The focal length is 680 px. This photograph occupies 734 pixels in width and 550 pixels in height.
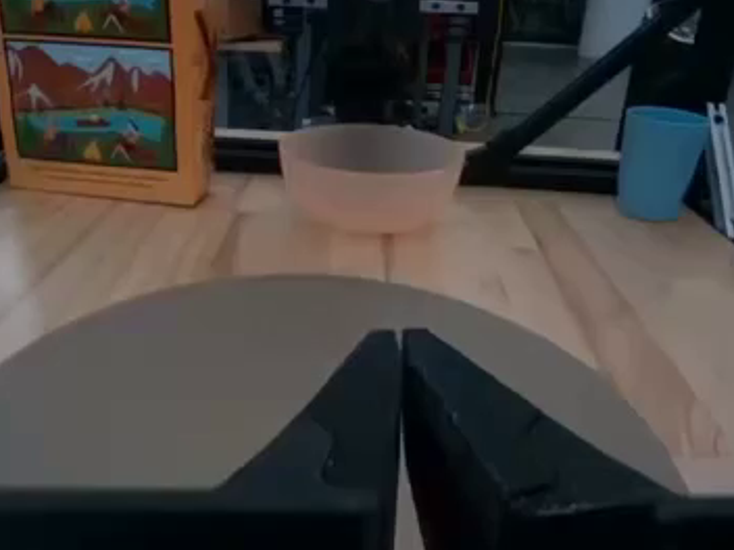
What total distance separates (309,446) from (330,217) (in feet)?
1.791

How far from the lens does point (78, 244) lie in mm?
564

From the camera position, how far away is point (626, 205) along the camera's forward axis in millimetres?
715

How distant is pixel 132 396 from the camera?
37.3 centimetres

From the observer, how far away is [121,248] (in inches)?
22.08

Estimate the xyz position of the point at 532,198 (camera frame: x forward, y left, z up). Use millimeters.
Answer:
(749, -183, 85)

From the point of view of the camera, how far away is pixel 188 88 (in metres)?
0.604

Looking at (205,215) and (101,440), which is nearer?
(101,440)

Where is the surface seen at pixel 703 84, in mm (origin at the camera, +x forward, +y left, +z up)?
(718, -359, 204)

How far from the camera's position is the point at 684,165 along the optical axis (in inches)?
26.58

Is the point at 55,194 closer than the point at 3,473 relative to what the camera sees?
No

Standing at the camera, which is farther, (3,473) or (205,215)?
(205,215)

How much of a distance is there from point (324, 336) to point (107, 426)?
14.9cm

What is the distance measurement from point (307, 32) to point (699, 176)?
1.528ft

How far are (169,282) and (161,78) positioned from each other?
8.24 inches

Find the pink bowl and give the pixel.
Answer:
(372, 176)

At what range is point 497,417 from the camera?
0.075 m

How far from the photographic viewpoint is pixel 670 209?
700mm
